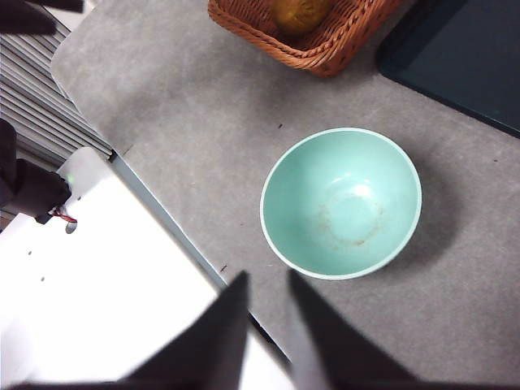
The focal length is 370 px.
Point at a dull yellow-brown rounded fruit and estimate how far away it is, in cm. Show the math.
Location: (300, 12)
Endpoints: (272, 18), (324, 18)
Size in the image = 324 - 272 = 52 px
Real size ≈ 5.5 cm
Distance = focal length × real size / size in the image = 370 × 5.5 / 52 = 39.1 cm
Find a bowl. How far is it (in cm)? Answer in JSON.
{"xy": [341, 203], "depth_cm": 32.6}
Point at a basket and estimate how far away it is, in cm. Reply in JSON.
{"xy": [325, 45], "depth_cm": 32.1}
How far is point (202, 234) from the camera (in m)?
0.376
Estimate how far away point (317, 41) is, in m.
0.401
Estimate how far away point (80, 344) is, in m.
0.382
